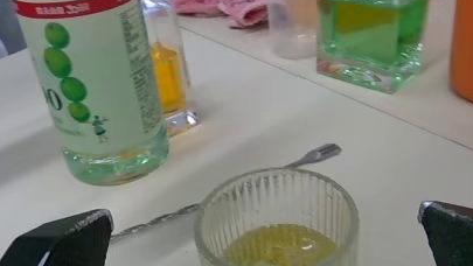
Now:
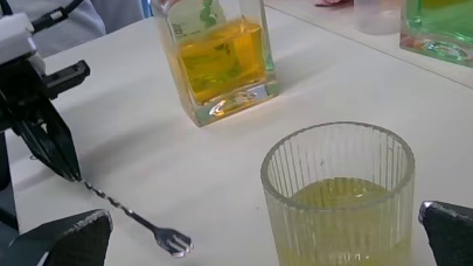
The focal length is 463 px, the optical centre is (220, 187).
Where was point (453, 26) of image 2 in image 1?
[367, 52]
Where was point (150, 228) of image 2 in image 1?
out of view
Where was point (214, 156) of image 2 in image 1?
[135, 194]
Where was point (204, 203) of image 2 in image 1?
[128, 249]
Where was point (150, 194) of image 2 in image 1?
hidden
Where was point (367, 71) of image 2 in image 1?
[287, 97]
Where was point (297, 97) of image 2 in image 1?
[218, 125]
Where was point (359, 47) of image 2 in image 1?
[276, 71]
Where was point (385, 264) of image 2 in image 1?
out of view
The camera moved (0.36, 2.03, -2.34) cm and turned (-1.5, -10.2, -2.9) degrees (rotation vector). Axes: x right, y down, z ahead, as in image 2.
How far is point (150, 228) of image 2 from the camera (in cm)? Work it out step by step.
Match in image 1: out of view, so can't triangulate
Depth by eye ≈ 32.9 cm
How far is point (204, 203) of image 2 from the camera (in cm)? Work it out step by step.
Match in image 1: (128, 249)
Lens distortion: small
Corrected for the turn = (128, 249) rotated by (1.5, 10.2, 2.9) degrees = (209, 233)
Shift in y = 233 - 203 = 30 px
Pixels from centre = 233 - 187 = 46 px
Depth = (focal length × move down - pixels from centre × move ahead) / shift = (463 × 2.03 - 46 × (-2.34)) / 30 = (939.89 - (-107.64)) / 30 = 1047.53 / 30 = 34.9 cm
